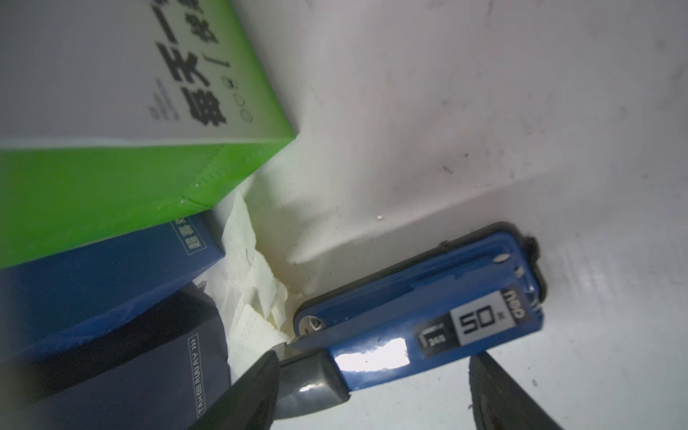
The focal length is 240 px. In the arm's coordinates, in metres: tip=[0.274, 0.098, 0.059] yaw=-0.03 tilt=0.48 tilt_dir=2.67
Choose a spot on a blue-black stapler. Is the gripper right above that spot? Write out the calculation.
Blue-black stapler: pixel (409, 328)
Going straight down, the gripper lands at: (367, 357)
Error right in the image ≈ 0.015 m
Error up in the image ≈ 0.013 m
Image right, in the arm's axes = (cos(yaw), sin(yaw)) = (cos(-0.03), sin(-0.03)) = (1.000, -0.030)
Image up, in the arm's axes = (-sin(yaw), cos(yaw)) = (0.030, 1.000)
Move = error right * image right + error up * image up = 0.015 * (1.000, -0.030) + 0.013 * (0.030, 1.000) = (0.015, 0.013) m
Target = tip + move = (0.274, 0.098) + (0.015, 0.013) = (0.289, 0.111) m
Length of the move = sqrt(0.015^2 + 0.013^2) = 0.01985 m
Lined up (within 0.02 m)? 0.01985 < 0.02, so yes
